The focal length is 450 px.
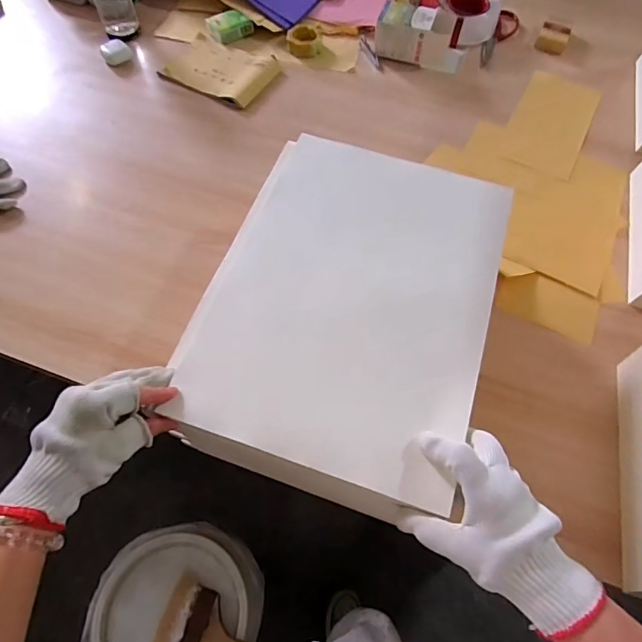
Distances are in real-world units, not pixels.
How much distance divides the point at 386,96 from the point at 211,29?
0.375 m

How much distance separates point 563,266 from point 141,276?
62.7cm

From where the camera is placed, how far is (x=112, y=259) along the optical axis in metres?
0.649

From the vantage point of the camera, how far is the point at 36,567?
32.7 centimetres

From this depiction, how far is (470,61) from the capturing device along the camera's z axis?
0.890 m

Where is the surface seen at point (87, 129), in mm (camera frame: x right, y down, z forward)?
(-399, -328, 771)

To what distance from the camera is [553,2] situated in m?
1.012

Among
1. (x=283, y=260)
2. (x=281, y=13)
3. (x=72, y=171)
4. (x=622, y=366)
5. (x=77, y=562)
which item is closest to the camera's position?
(x=283, y=260)

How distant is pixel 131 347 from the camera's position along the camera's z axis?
58.4cm

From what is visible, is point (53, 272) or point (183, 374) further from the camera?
point (53, 272)

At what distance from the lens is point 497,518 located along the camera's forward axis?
335 millimetres

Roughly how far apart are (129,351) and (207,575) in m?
0.433

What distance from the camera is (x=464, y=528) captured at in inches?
13.68

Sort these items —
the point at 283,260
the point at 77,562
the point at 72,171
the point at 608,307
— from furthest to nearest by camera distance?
the point at 77,562 → the point at 72,171 → the point at 608,307 → the point at 283,260

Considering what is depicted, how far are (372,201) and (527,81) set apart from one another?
59.3 centimetres

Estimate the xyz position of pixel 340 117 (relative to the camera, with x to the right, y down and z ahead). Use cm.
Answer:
(3.5, -35.8, 79.3)

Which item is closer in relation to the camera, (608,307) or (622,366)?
(622,366)

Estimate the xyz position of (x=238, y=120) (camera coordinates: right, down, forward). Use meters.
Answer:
(-0.143, -0.349, 0.786)

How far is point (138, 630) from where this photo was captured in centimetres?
73.2

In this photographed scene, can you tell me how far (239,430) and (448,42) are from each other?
0.851 meters

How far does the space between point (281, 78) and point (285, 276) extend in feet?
1.786

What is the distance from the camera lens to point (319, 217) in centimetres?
49.7

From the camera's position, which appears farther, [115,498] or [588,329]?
[115,498]
